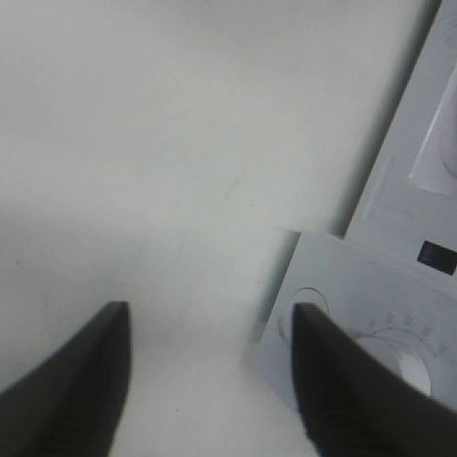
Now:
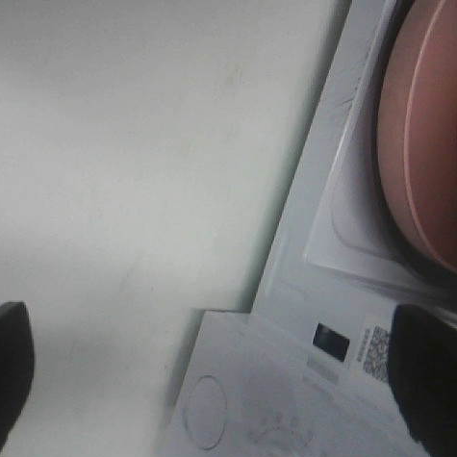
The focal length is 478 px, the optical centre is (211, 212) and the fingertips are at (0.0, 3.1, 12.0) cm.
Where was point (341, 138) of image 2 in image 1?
out of view
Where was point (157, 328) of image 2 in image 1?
[253, 245]
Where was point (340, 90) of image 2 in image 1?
out of view
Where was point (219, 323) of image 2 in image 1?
[318, 240]
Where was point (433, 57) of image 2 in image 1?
out of view
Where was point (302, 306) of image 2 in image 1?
[406, 226]
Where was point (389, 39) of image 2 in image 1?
out of view
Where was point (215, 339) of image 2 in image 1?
[313, 255]
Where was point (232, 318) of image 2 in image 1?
[332, 236]
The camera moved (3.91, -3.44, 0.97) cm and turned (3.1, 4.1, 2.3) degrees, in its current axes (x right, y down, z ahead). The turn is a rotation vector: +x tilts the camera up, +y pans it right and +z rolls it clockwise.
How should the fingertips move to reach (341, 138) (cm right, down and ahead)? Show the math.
Same point in image 1: out of view, so can't triangulate
Depth by eye ≈ 26.4 cm
Right of the camera = (x - centre x) · depth / focal length = (341 - 211) · 26.4 / 478 = 7.2 cm
Down from the camera = (y - centre y) · depth / focal length = (138 - 212) · 26.4 / 478 = -4.1 cm
From the fingertips = (right, down, depth) - fingertips = (7.2, -4.1, 26.4) - (0.0, 3.1, 12.0) = (7.2, -7.2, 14.4) cm
If I closed now, would that point be between the fingertips? no
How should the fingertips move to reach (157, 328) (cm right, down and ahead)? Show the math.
Same point in image 1: (253, 245)
Lens distortion: small
Without the rotation = (253, 245) rotated by (-3.1, -4.1, -2.3) degrees = (221, 270)
Shift in x = 221 - 157 = 64 px
Pixels from centre = 221 - 211 = 10 px
Depth = (focal length · move right - pixels from centre · move ahead) / shift = (478 · 3.91 - 10 · 0.97) / 64 = (1868.98 - 9.7) / 64 = 1859.28 / 64 = 29.1 cm
Right of the camera = (x - centre x) · depth / focal length = (157 - 211) · 29.1 / 478 = -3.3 cm
Down from the camera = (y - centre y) · depth / focal length = (328 - 212) · 29.1 / 478 = 7.1 cm
From the fingertips = (right, down, depth) - fingertips = (-3.3, 7.1, 29.1) - (0.0, 3.1, 12.0) = (-3.3, 4.0, 17.1) cm
If I closed now, would that point be between the fingertips? no
